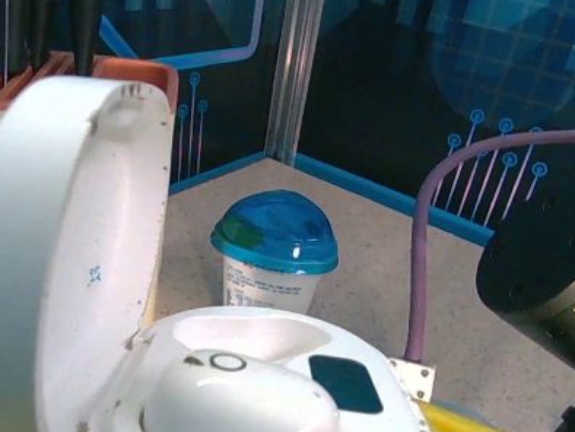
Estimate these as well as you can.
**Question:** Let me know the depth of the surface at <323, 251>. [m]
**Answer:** 0.430 metres

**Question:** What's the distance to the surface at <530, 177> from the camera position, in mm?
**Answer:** 717 millimetres

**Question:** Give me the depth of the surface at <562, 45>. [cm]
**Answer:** 65.6 centimetres

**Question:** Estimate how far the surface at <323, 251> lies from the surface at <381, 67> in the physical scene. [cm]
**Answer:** 43.4 centimetres

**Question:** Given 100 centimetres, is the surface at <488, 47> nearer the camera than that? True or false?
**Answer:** True

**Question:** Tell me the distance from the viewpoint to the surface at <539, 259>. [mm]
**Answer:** 210 millimetres

